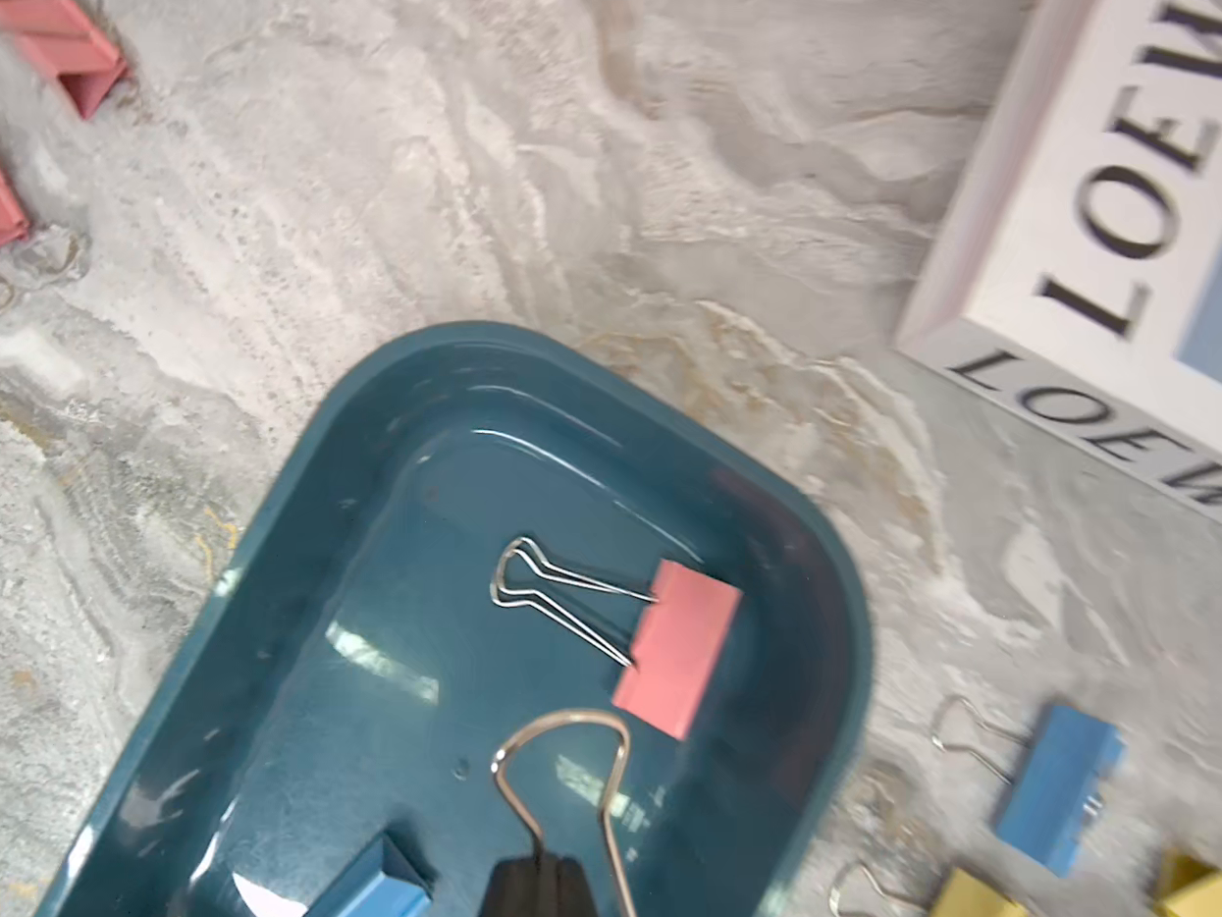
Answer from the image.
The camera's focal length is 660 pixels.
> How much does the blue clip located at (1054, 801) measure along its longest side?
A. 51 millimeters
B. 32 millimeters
A
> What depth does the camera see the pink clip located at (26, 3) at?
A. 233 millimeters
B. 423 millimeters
A
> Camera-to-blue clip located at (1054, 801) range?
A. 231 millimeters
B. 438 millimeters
A
